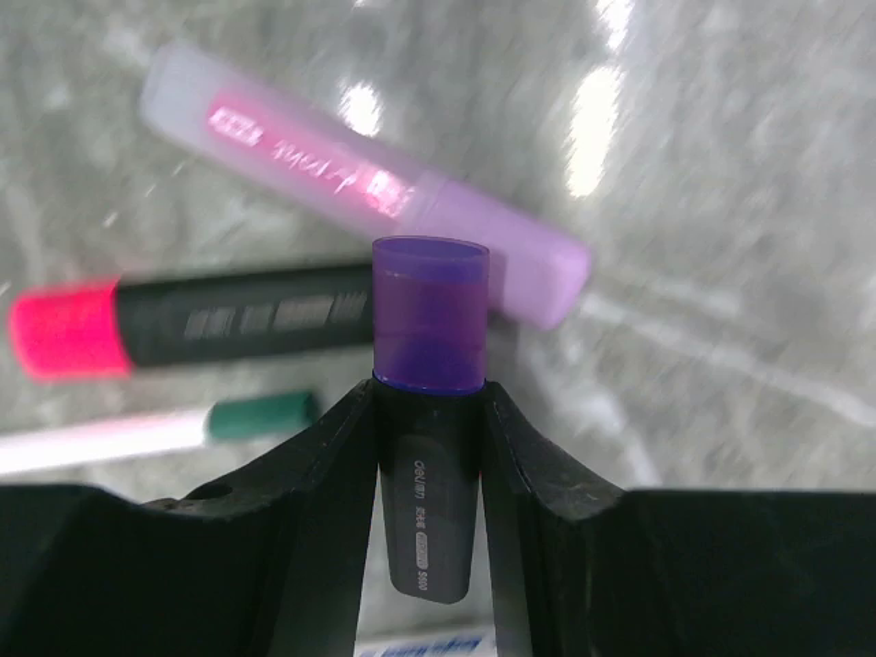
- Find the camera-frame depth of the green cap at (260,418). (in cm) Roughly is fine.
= 15
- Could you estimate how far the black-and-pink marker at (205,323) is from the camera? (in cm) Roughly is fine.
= 14
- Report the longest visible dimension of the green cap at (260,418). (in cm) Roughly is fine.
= 3
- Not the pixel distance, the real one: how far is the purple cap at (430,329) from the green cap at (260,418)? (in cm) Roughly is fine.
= 7
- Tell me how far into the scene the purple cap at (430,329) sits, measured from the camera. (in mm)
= 116
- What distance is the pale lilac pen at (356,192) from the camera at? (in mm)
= 128
